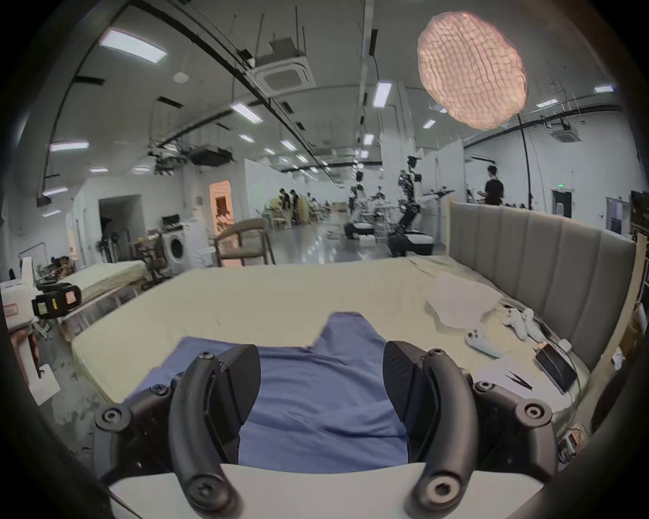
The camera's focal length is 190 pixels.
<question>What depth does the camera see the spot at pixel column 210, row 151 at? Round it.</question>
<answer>Approximately 214 inches.</answer>
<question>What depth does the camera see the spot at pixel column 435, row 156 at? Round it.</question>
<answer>Approximately 114 inches.</answer>
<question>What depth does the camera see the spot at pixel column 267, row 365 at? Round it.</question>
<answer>Approximately 17 inches.</answer>
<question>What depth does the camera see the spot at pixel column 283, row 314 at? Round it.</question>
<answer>Approximately 26 inches.</answer>
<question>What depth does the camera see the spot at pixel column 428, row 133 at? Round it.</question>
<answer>Approximately 247 inches.</answer>
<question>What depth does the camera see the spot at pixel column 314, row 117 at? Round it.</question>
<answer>Approximately 263 inches.</answer>
